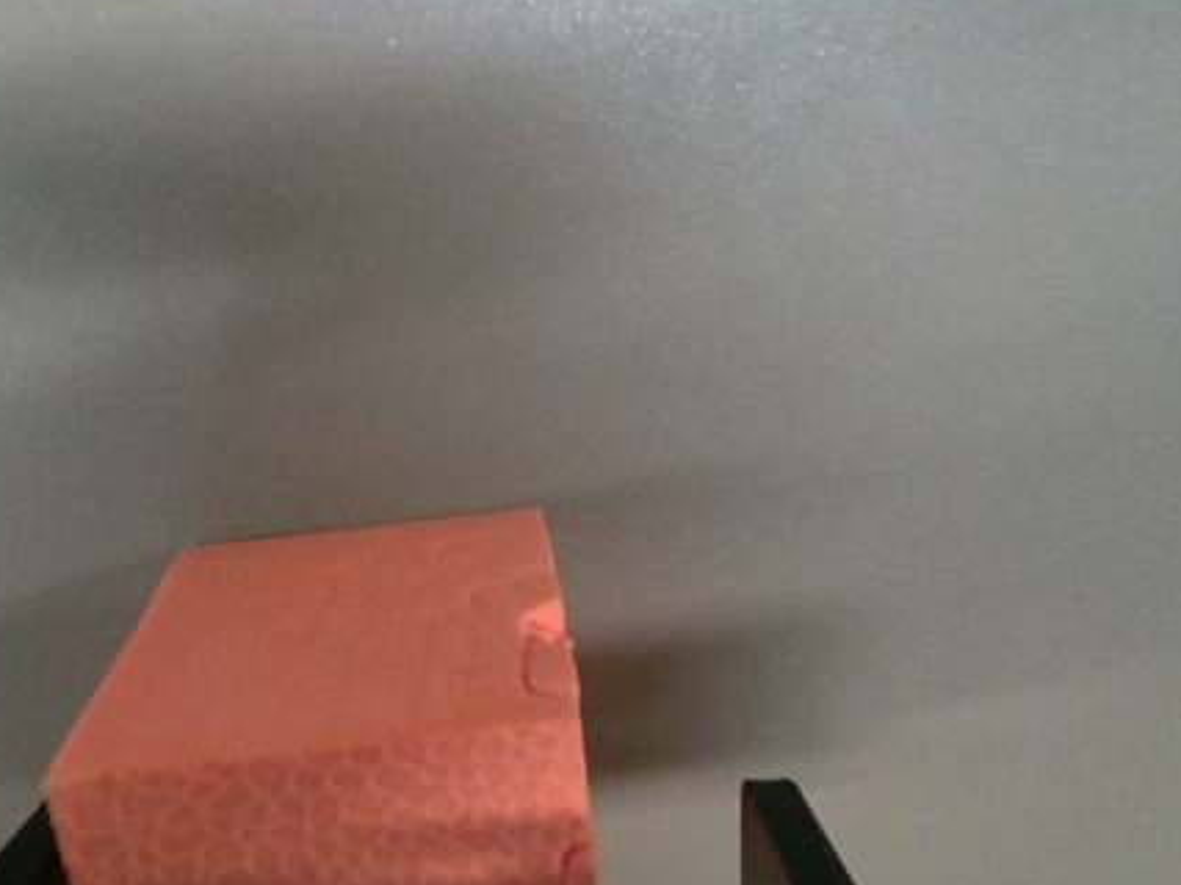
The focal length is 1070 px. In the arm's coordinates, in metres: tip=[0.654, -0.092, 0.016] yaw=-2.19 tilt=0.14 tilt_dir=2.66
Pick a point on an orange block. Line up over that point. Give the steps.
Orange block: pixel (322, 803)
Going straight down, the gripper lands at: (428, 803)
Error right in the image ≈ -0.009 m
Error up in the image ≈ 0.032 m
Image right, in the arm's axes = (cos(yaw), sin(yaw)) = (cos(-2.19), sin(-2.19)) = (-0.580, -0.814)
Image up, in the arm's axes = (-sin(yaw), cos(yaw)) = (0.814, -0.580)
Move = error right × image right + error up × image up = -0.009 × (-0.580, -0.814) + 0.032 × (0.814, -0.580) = (0.031, -0.011) m
Target = tip + move = (0.654, -0.092) + (0.031, -0.011) = (0.685, -0.103) m
Length of the move = √(0.031² + (-0.011)²) = 0.033 m
Already lined up (within 0.02 m)? 0.033 ≥ 0.02, so no
